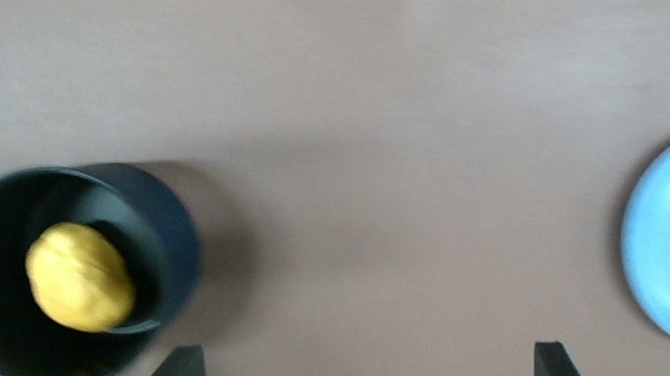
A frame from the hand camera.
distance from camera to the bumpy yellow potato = 42.0cm
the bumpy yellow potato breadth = 8.9cm
